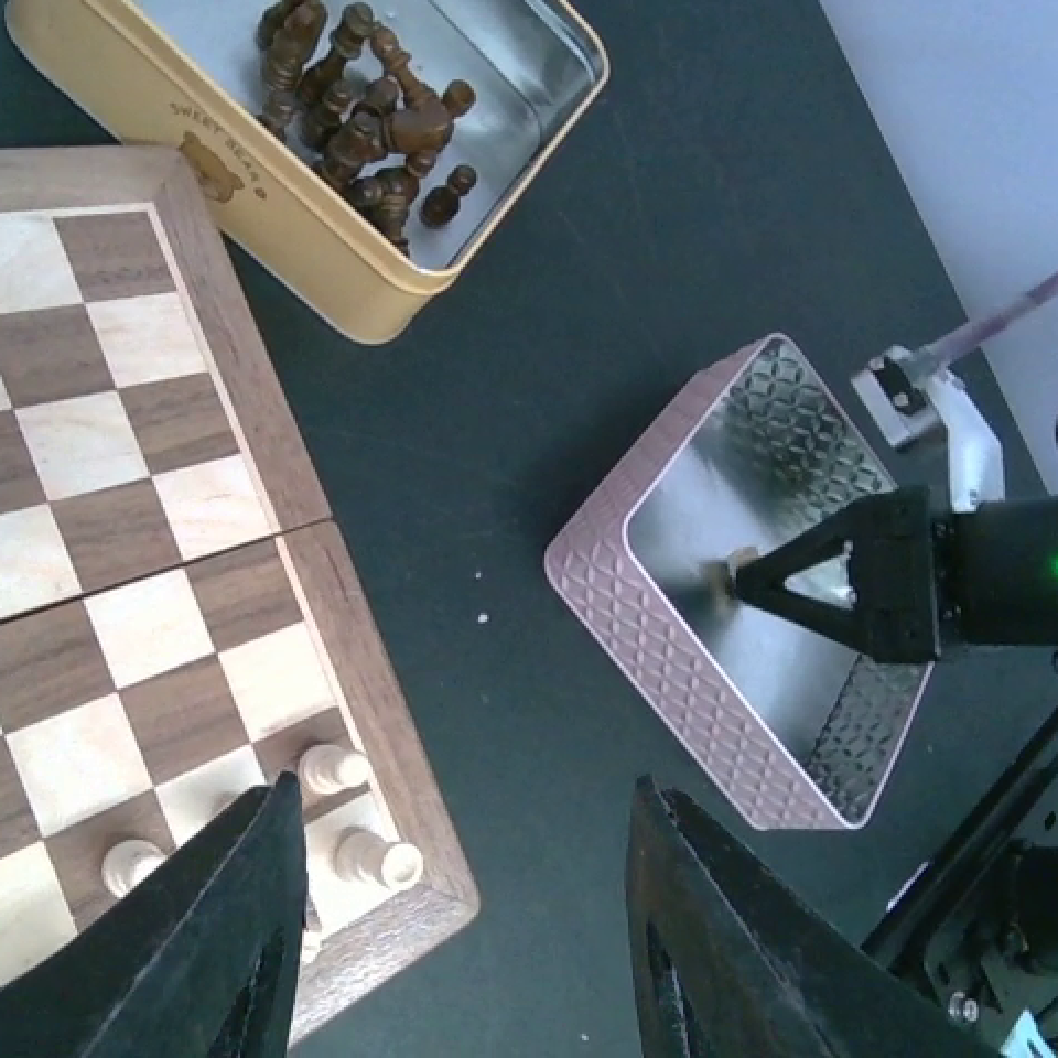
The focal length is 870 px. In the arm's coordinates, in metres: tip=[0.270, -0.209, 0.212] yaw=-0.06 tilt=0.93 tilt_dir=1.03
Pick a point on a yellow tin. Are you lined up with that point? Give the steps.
Yellow tin: pixel (164, 71)
Spot straight below the gripper: (132, 834)
Gap right in the image ≈ -0.028 m (measured parallel to the ground, though from here the point appears right of the landing spot)
Gap up in the image ≈ 0.235 m
Image right, in the arm's axes = (cos(yaw), sin(yaw)) = (cos(-0.06), sin(-0.06)) = (0.998, -0.060)
Image up, in the arm's axes = (-sin(yaw), cos(yaw)) = (0.060, 0.998)
Move = gap right × image right + gap up × image up = -0.028 × (0.998, -0.060) + 0.235 × (0.060, 0.998) = (-0.014, 0.236) m
New position = tip + move = (0.270, -0.209) + (-0.014, 0.236) = (0.256, 0.027) m
Distance to move = √((-0.014)² + 0.236²) = 0.236 m
Lined up (within 0.02 m)? 0.236 ≥ 0.02, so no
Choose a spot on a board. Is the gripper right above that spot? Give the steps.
Board: pixel (60, 611)
Spot straight below the gripper: (132, 834)
Gap right in the image ≈ -0.028 m
Gap up in the image ≈ 0.059 m
Image right, in the arm's axes = (cos(yaw), sin(yaw)) = (cos(-0.06), sin(-0.06)) = (0.998, -0.060)
Image up, in the arm's axes = (-sin(yaw), cos(yaw)) = (0.060, 0.998)
Move = gap right × image right + gap up × image up = -0.028 × (0.998, -0.060) + 0.059 × (0.060, 0.998) = (-0.024, 0.061) m
New position = tip + move = (0.270, -0.209) + (-0.024, 0.061) = (0.246, -0.148) m
Distance to move = √((-0.024)² + 0.061²) = 0.066 m
Lined up (within 0.02 m)? 0.066 ≥ 0.02, so no
